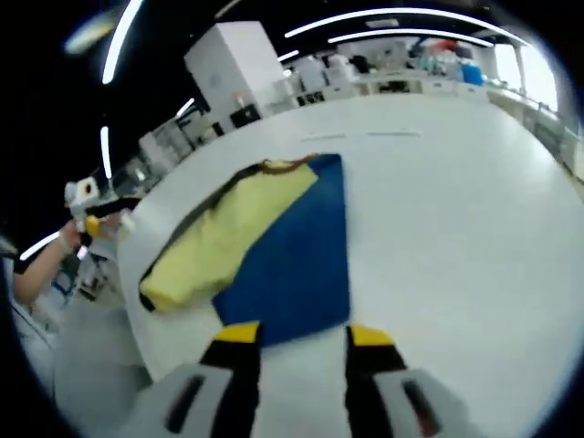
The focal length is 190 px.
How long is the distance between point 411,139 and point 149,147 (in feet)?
21.017

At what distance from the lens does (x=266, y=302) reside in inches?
5.89

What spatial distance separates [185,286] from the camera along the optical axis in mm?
209

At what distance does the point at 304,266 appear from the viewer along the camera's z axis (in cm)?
16.5

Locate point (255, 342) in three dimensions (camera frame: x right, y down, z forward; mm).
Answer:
(-23, 55, 87)

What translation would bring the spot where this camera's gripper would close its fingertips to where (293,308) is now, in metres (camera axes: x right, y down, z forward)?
(-0.016, 0.002, 0.016)

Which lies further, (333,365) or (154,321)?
(154,321)

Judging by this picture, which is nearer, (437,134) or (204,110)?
(437,134)

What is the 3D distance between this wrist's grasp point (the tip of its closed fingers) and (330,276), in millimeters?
40

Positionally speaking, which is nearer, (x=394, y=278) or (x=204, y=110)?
(x=394, y=278)

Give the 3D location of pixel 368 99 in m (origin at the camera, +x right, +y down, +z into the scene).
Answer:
(0.296, -0.594, 0.640)

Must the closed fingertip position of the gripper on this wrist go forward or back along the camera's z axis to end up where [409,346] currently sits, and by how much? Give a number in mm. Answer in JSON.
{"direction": "back", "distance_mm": 23}

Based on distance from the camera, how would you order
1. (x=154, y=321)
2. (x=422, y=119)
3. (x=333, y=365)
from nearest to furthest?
(x=333, y=365) < (x=154, y=321) < (x=422, y=119)

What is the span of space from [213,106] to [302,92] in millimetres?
1602

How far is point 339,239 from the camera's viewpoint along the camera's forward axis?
181 millimetres

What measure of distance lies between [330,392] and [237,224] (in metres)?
0.239

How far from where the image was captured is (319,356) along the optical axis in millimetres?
125

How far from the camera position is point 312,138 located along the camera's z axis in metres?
0.439

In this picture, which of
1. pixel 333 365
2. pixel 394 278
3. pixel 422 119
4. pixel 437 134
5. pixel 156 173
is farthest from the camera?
pixel 156 173

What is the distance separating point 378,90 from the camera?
322.8cm

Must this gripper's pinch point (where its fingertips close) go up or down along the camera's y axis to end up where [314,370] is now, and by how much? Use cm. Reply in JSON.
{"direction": "down", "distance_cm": 4.5}

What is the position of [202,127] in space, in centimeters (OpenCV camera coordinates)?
(-282.0, -315.8, 435.9)

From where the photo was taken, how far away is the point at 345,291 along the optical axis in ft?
0.481

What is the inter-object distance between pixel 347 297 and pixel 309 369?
65 mm

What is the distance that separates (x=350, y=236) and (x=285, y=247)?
0.225ft

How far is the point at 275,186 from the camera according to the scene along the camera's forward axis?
0.318m

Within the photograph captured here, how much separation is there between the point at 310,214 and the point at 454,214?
6.38 inches
